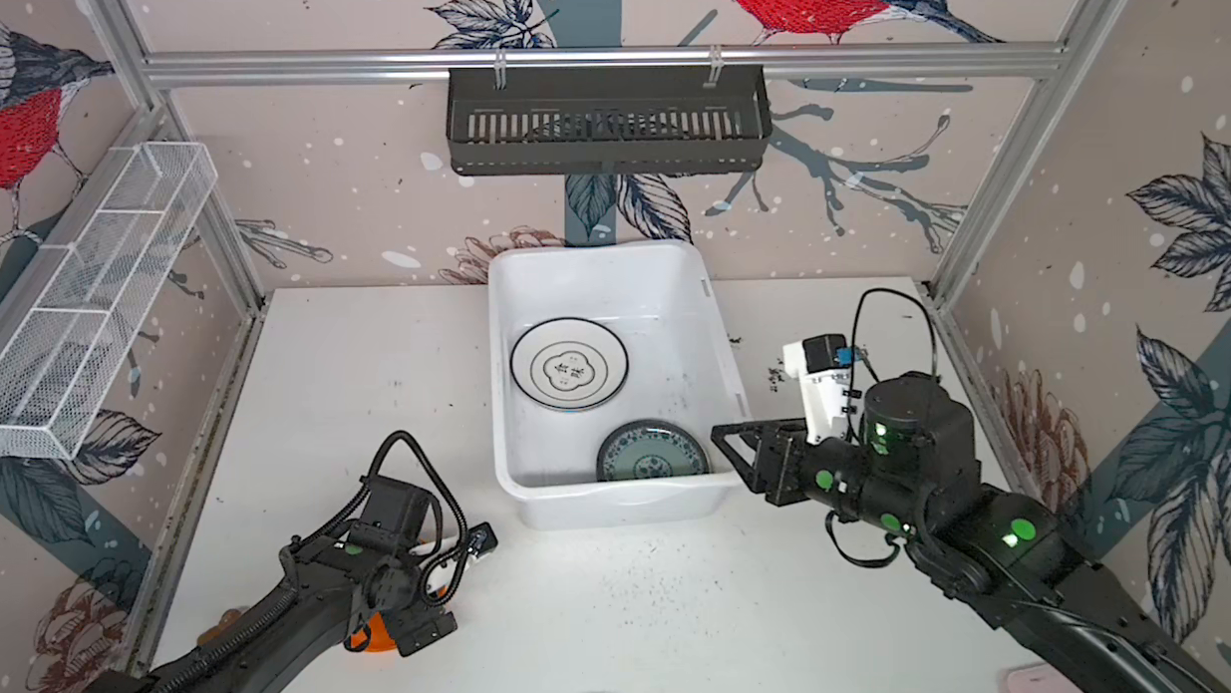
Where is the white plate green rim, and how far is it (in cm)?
(560, 363), 111.1 cm
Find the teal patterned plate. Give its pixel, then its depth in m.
(646, 449), 1.019 m
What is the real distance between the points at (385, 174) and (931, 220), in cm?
87.1
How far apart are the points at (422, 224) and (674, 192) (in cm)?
40.9
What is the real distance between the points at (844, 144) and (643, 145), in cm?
30.1
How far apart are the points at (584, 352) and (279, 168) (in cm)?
53.9
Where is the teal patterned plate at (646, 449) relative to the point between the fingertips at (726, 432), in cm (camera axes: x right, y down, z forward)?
-4.1, 5.7, 31.1
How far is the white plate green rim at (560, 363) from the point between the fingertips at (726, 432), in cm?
43.9
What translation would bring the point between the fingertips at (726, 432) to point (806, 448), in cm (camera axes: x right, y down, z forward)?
4.8, 0.4, -9.2
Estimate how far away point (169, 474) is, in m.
1.059
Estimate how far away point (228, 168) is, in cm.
107.5
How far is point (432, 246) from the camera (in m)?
1.219
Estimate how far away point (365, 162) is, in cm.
108.7
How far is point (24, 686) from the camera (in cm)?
76.2
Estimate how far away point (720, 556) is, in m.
0.941
